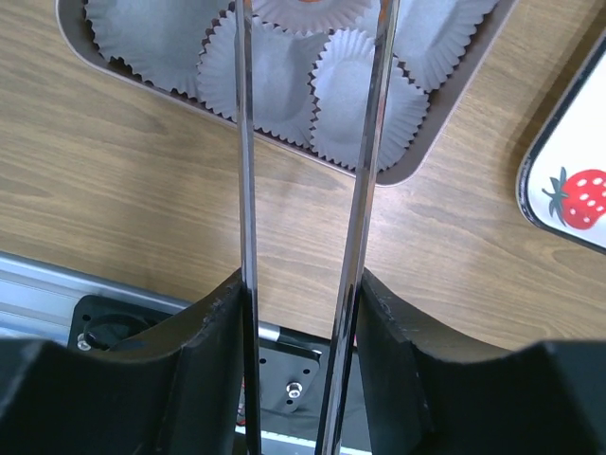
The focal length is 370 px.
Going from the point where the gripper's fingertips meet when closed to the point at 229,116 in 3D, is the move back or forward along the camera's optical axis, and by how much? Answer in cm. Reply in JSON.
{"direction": "forward", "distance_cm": 5.1}

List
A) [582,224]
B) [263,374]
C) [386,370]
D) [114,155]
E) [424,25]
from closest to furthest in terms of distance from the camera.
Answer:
[386,370]
[424,25]
[114,155]
[582,224]
[263,374]

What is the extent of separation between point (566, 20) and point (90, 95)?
0.292 metres

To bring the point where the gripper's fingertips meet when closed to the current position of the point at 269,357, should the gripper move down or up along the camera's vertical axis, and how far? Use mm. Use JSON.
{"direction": "down", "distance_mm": 92}

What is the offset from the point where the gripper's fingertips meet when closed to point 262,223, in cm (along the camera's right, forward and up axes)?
(-2.9, 11.7, 2.3)

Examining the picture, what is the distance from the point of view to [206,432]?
0.274 feet

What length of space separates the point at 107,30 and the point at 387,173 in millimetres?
164

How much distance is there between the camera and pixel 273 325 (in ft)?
1.014

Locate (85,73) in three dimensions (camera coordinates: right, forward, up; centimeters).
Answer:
(-12.9, 21.4, 9.2)

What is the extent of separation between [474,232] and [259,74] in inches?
7.68

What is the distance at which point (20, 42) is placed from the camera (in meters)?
0.205

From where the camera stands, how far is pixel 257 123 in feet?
0.691

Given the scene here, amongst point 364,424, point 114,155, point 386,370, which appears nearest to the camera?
point 386,370

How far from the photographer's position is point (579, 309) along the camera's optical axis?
0.329m

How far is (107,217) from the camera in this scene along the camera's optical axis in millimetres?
254

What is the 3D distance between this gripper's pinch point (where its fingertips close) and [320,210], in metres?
0.121

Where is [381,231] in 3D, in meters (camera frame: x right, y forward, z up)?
(0.056, 0.277, -0.001)

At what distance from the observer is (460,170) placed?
26.1 cm

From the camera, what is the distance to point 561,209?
0.274 metres

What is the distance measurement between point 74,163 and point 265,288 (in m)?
0.157

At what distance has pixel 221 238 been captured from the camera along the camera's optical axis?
0.268m

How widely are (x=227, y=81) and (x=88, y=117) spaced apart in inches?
3.77

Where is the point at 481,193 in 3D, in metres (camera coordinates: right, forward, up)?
(0.129, 0.270, 0.027)

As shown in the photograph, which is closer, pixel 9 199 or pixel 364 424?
pixel 9 199

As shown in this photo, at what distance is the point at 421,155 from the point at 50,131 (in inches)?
8.76

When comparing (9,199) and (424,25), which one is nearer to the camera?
(424,25)
